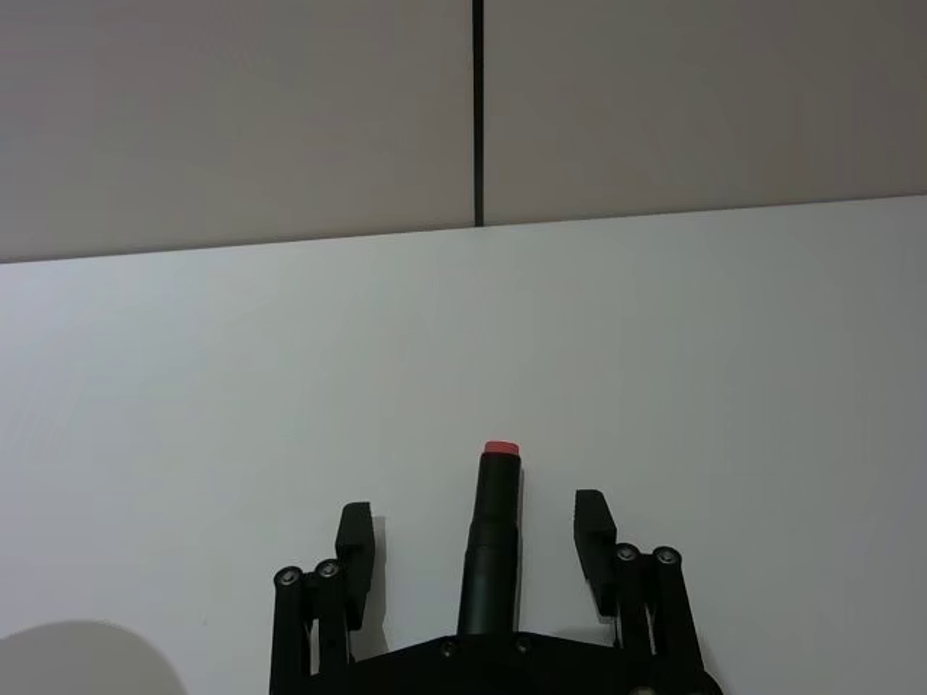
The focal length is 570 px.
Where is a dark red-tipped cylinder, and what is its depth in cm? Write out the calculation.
Location: (490, 563)
Endpoints: (470, 536), (519, 541)
Span in the image = √((519 - 470)² + (541 - 536)²) = 49 px
Physical span ≈ 1.5 cm
Depth = focal length × physical span / span in the image = 570 × 1.5 / 49 = 17.4 cm
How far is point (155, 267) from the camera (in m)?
0.27
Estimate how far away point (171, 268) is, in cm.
27.2
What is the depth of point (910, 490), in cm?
19.1
